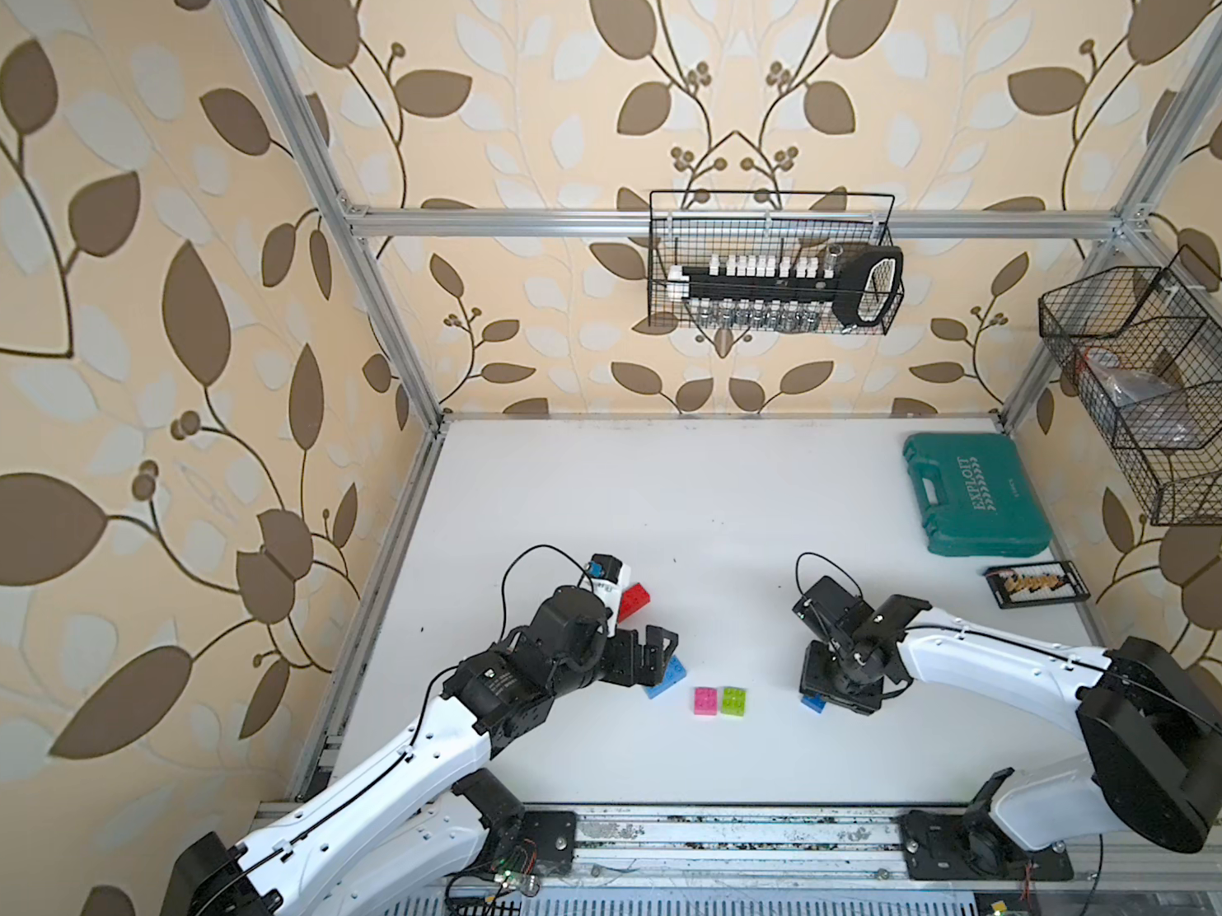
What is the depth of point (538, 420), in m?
1.229
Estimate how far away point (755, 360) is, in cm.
115.4
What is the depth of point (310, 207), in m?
0.893
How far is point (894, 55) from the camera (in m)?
0.775
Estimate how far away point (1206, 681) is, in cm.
80.1
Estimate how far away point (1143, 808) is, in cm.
44.5
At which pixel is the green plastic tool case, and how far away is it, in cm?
(976, 492), 104.4 cm
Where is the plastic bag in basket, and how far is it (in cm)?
(1152, 410), 71.3 cm
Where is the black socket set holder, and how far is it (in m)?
(856, 285), 0.844 m
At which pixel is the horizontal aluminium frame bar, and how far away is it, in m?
(348, 225), 0.934 m
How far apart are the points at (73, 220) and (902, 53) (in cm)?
91.4
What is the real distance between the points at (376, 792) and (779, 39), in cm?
92.0
